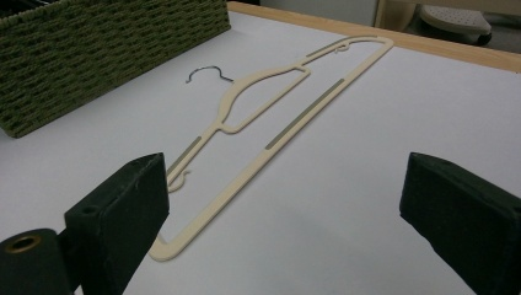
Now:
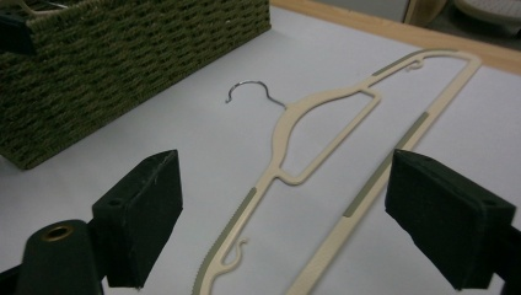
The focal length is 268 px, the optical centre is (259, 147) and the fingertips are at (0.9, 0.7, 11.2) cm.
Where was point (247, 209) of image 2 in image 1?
[192, 150]
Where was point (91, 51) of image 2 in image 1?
[71, 39]
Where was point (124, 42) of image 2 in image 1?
[99, 33]
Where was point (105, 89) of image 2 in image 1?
[83, 72]
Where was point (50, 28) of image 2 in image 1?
[38, 19]
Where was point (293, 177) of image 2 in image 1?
[231, 128]
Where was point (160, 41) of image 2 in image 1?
[130, 34]
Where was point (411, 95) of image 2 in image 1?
[334, 68]
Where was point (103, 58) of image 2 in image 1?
[82, 46]
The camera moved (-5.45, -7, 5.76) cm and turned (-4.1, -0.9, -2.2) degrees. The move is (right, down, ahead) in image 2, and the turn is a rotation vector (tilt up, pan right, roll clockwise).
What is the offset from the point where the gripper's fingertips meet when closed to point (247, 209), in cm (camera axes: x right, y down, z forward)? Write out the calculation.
In image 1: (192, 150)
Lens distortion: small
With the camera's turn undone = (192, 150) rotated by (4.1, 0.9, 2.2) degrees = (197, 128)
Shift in y = 128 - 209 = -81 px
Pixels from centre = 128 - 147 = -19 px
Depth = (focal length * move down - pixels from centre * move ahead) / shift = (268 * (-7) - (-19) * 5.76) / (-81) = (-1876 - (-109.44)) / (-81) = -1766.56 / (-81) = 21.8 cm
Right of the camera = (x - centre x) * depth / focal length = (247 - 259) * 21.8 / 268 = -1.0 cm
Down from the camera = (y - centre y) * depth / focal length = (209 - 147) * 21.8 / 268 = 5.0 cm
Offset = (right, down, depth) - fingertips = (-1.0, 5.0, 21.8) - (0.9, 0.7, 11.2) = (-1.9, 4.3, 10.6) cm
Between the fingers? no
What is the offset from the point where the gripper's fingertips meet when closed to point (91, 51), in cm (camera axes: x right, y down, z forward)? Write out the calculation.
In image 1: (71, 39)
Lens distortion: small
With the camera's turn undone = (71, 39) rotated by (4.1, 0.9, 2.2) degrees = (76, 10)
Shift in y = 10 - 51 = -41 px
Pixels from centre = 10 - 147 = -137 px
Depth = (focal length * move down - pixels from centre * move ahead) / shift = (268 * (-7) - (-137) * 5.76) / (-41) = (-1876 - (-789.12)) / (-41) = -1086.88 / (-41) = 26.5 cm
Right of the camera: about -16.8 cm
Down from the camera: about -9.7 cm
Offset = (right, down, depth) - fingertips = (-16.8, -9.7, 26.5) - (0.9, 0.7, 11.2) = (-17.7, -10.4, 15.3) cm
Between the fingers? no
